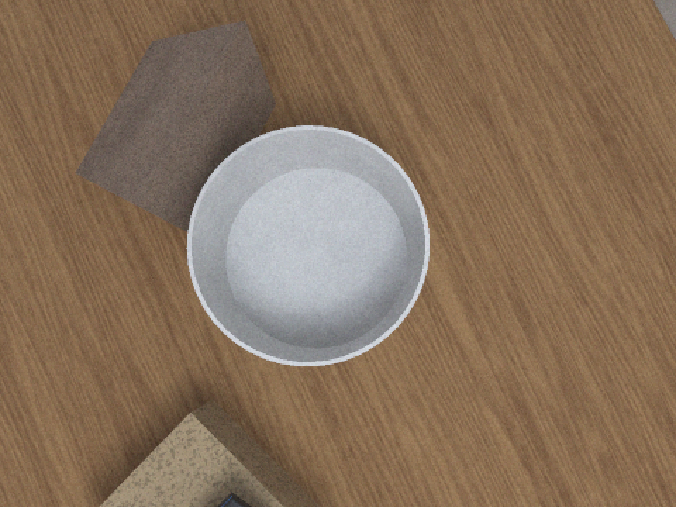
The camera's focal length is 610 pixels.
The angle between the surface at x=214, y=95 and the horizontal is 90°.
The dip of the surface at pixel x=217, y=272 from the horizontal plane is 86°.
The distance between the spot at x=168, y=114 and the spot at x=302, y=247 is 12.5 cm.
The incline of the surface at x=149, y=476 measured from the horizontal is 0°.
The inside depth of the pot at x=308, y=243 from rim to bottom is 7.1 cm.
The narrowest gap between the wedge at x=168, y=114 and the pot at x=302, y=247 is 0.8 cm.
